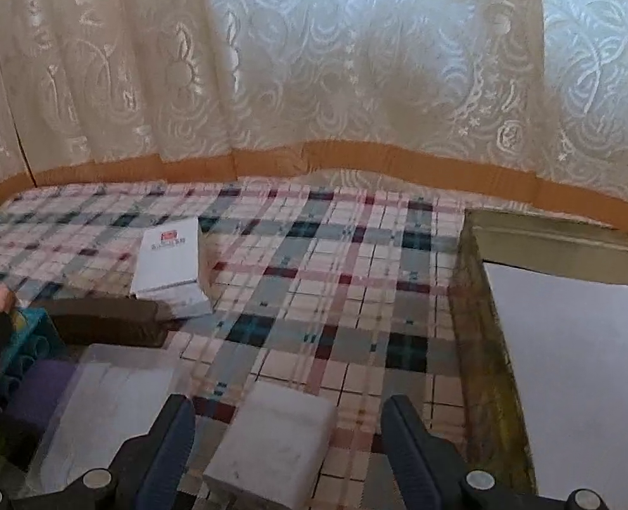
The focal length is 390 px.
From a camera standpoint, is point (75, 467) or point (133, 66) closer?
point (75, 467)

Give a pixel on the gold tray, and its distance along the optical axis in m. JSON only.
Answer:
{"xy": [478, 322], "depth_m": 0.155}

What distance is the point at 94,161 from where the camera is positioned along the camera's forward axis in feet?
1.321

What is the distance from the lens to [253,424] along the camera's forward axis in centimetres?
13.7

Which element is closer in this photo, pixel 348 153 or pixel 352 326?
pixel 352 326

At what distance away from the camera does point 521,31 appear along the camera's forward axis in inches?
9.16

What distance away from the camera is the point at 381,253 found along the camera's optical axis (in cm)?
26.7

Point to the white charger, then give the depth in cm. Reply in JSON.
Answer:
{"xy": [275, 452], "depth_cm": 12.7}

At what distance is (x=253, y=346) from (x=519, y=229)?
172 mm

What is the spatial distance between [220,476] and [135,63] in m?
0.365

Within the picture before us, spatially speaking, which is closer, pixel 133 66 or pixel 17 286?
pixel 17 286

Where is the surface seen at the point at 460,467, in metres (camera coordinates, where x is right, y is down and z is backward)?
(0.035, 0.048, -0.075)

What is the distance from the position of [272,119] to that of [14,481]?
1.095 ft

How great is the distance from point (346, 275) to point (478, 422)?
0.432ft

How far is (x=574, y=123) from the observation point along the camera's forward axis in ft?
0.882

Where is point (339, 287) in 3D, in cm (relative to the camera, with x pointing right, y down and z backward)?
(1.6, 2.0, -23.8)

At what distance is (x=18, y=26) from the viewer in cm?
29.4

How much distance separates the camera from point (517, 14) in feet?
0.735

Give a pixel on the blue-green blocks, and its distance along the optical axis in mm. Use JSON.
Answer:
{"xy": [25, 347], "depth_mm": 161}

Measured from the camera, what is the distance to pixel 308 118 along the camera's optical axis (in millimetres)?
350
